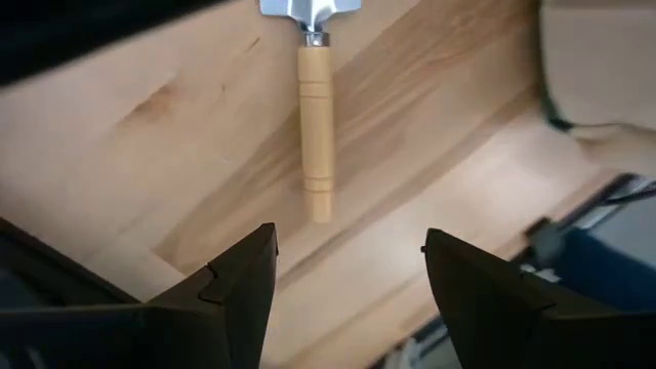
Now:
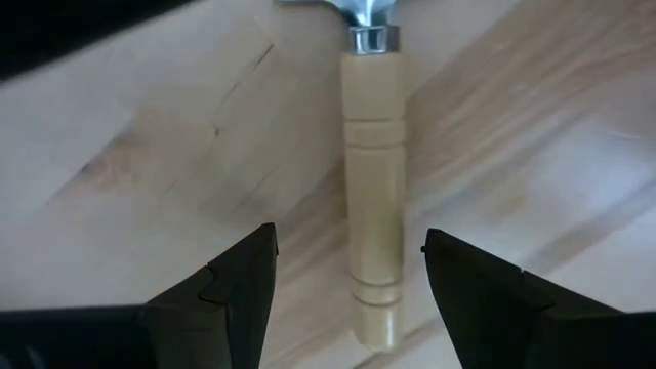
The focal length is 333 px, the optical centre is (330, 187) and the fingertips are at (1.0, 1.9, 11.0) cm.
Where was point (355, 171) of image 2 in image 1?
[305, 113]
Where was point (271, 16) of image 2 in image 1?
[257, 21]
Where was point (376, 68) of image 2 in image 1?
[317, 54]
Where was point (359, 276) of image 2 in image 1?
[307, 179]
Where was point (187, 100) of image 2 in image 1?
[207, 67]
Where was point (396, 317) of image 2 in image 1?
[332, 200]
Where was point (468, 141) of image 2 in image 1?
[369, 102]
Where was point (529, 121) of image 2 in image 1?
[402, 92]
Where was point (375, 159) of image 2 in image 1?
[319, 104]
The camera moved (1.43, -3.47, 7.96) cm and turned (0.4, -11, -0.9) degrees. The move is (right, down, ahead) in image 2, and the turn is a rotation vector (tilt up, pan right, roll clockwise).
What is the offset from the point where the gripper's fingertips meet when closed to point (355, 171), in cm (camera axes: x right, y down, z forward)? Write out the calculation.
Same point in image 1: (305, 113)
Lens distortion: small
Without the rotation = (305, 113) rotated by (-0.4, 11, 0.9) degrees = (370, 115)
Parallax in y = 115 - 171 = -56 px
Pixels from centre = 115 - 187 = -72 px
Depth = (focal length * move down - pixels from centre * move ahead) / parallax = (333 * (-3.47) - (-72) * 7.96) / (-56) = (-1155.51 - (-573.12)) / (-56) = -582.39 / (-56) = 10.4 cm
Right of the camera = (x - centre x) * depth / focal length = (355 - 330) * 10.4 / 333 = 0.8 cm
Down from the camera = (y - centre y) * depth / focal length = (171 - 187) * 10.4 / 333 = -0.5 cm
From the fingertips = (right, down, depth) - fingertips = (0.8, -0.5, 10.4) - (1.0, 1.9, 11.0) = (-0.2, -2.4, -0.6) cm
Between the fingers? no
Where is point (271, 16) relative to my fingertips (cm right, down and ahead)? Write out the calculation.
Same point in image 1: (257, 21)
Lens distortion: small
Without the rotation = (257, 21) rotated by (-0.4, 11, 0.9) degrees = (325, 27)
Parallax in x = 325 - 271 = 54 px
Pixels from centre = 325 - 330 = -5 px
Depth = (focal length * move right - pixels from centre * move ahead) / parallax = (333 * 1.43 - (-5) * 7.96) / 54 = (476.19 - (-39.8)) / 54 = 515.99 / 54 = 9.6 cm
Right of the camera = (x - centre x) * depth / focal length = (271 - 330) * 9.6 / 333 = -1.7 cm
Down from the camera = (y - centre y) * depth / focal length = (16 - 187) * 9.6 / 333 = -4.9 cm
From the fingertips = (right, down, depth) - fingertips = (-1.7, -4.9, 9.6) - (1.0, 1.9, 11.0) = (-2.7, -6.8, -1.4) cm
Between the fingers? no
